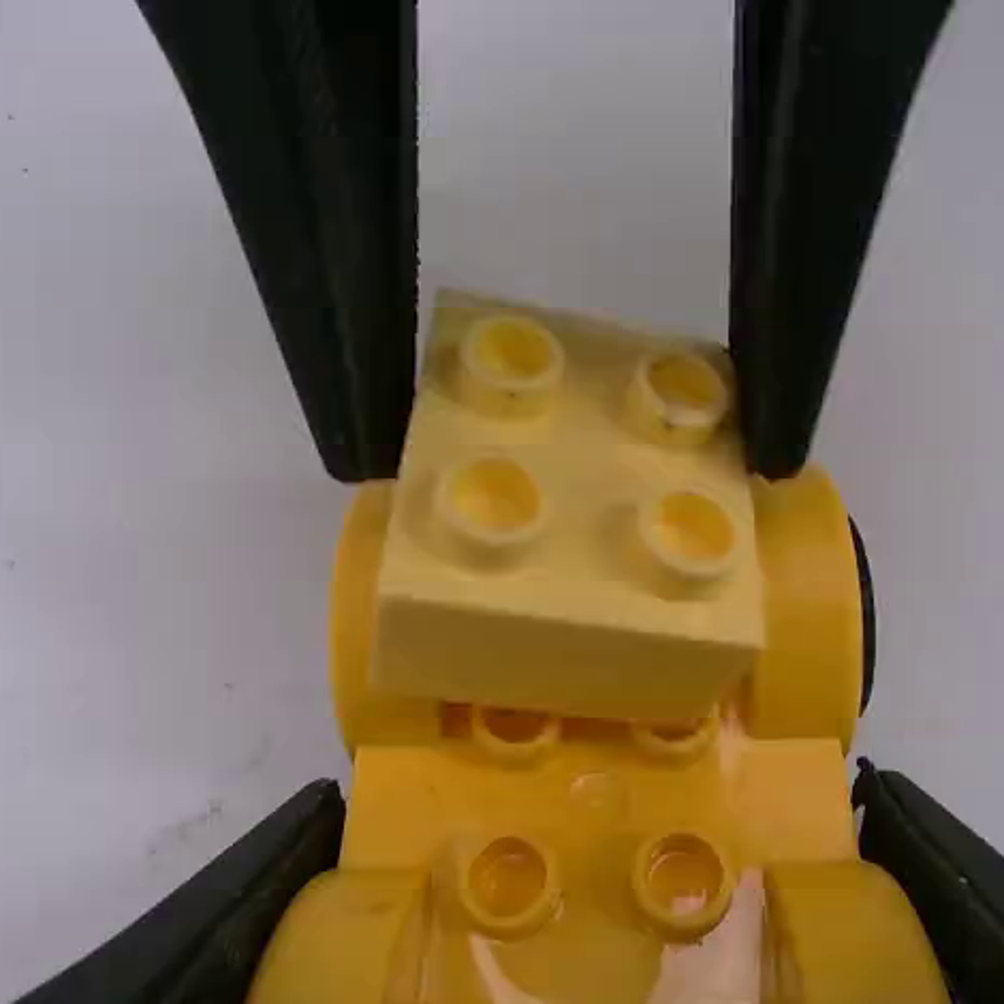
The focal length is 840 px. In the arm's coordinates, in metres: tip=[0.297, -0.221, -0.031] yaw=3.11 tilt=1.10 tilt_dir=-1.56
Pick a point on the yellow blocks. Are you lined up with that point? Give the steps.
Yellow blocks: at (594, 791)
Where the gripper would land if lowered vertically: (605, 823)
Offset right in the image: about 0.000 m
Offset up in the image: about -0.001 m
Image right, in the arm's axes = (cos(yaw), sin(yaw)) = (cos(3.11), sin(3.11)) = (-1.000, 0.032)
Image up, in the arm's axes = (-sin(yaw), cos(yaw)) = (-0.032, -1.000)
Move = offset right * image right + offset up * image up = 0.000 * (-1.000, 0.032) + (-0.001) * (-0.032, -1.000) = (0.000, 0.001) m
Goal = tip + move = (0.297, -0.221) + (0.000, 0.001) = (0.297, -0.220) m
Length of the move = sqrt(0.000^2 + 0.001^2) = 0.001 m
Lined up (within 0.02 m)? 0.001 < 0.02, so yes
